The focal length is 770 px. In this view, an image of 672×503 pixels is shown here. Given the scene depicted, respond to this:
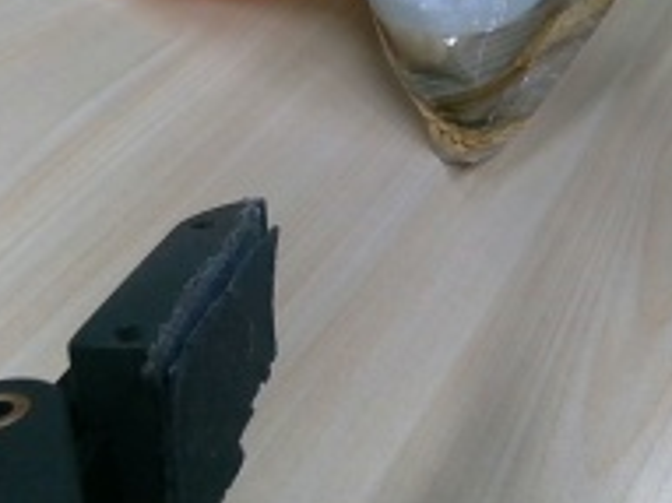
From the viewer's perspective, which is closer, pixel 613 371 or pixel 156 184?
pixel 613 371

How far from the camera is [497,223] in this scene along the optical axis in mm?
203

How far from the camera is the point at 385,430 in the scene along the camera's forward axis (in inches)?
6.68

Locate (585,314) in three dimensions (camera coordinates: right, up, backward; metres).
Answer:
(0.063, -0.016, -0.187)

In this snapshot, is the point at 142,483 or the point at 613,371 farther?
the point at 613,371

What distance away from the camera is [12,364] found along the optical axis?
6.95 inches

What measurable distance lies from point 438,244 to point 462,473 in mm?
60

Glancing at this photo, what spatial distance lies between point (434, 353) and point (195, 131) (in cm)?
9.2

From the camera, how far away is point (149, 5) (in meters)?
0.25

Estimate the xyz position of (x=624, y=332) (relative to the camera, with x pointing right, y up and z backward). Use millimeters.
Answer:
(72, -21, -185)

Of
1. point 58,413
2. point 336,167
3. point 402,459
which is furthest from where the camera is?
point 336,167

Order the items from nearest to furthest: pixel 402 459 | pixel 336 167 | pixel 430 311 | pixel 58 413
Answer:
pixel 58 413 → pixel 402 459 → pixel 430 311 → pixel 336 167

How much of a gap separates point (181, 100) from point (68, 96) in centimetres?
3.0

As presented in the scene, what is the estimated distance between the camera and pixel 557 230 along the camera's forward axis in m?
0.20

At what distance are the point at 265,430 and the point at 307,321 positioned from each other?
0.03 metres

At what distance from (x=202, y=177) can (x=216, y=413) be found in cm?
13.2

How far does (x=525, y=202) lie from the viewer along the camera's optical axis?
208mm

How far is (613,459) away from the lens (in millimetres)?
167

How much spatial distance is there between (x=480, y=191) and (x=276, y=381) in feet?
0.25

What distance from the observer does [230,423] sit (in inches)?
3.47

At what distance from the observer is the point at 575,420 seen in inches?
6.76

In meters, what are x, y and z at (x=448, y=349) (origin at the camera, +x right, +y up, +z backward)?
(0.027, -0.023, -0.181)
